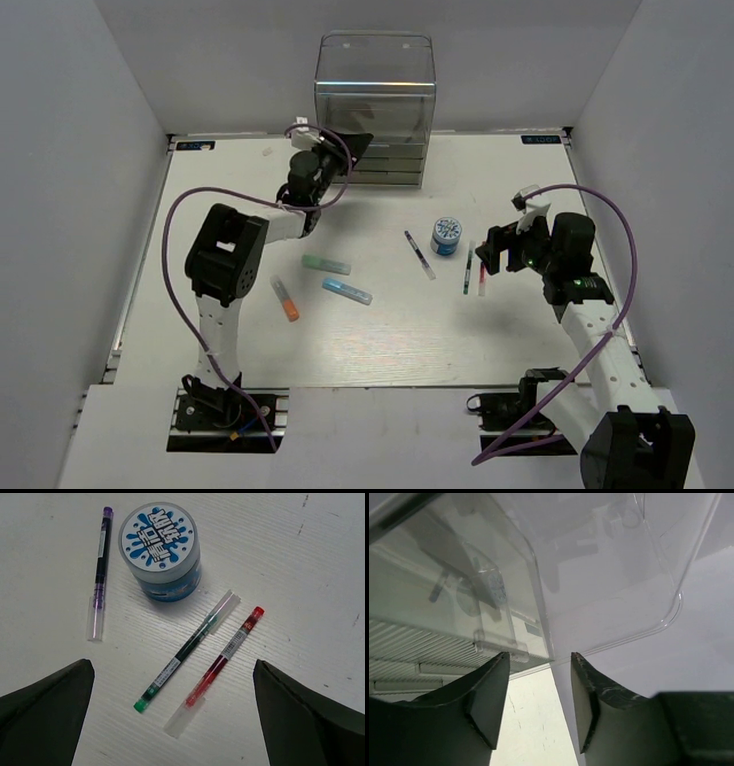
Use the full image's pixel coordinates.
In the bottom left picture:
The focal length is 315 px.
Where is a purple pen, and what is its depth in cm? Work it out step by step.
Pixel: (99, 572)
Opposite edges: (94, 640), (105, 507)
Size in pixels = sqrt((105 - 94)^2 + (640 - 507)^2) = 133 px
Real size: about 14.1 cm
Depth = focal length * real size / size in pixels = 315 * 14.1 / 133 = 33.4 cm
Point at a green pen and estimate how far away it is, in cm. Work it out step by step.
Pixel: (186, 651)
Opposite edges: (138, 711), (234, 595)
Size in pixels = sqrt((234 - 138)^2 + (711 - 595)^2) = 151 px
Real size: about 14.1 cm
Depth = focal length * real size / size in pixels = 315 * 14.1 / 151 = 29.4 cm
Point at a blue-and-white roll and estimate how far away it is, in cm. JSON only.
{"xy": [160, 550], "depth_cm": 24.5}
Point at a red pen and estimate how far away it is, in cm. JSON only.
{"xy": [220, 668], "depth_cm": 28.8}
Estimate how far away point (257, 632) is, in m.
0.296
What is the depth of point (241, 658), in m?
0.292
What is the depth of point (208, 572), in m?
0.312
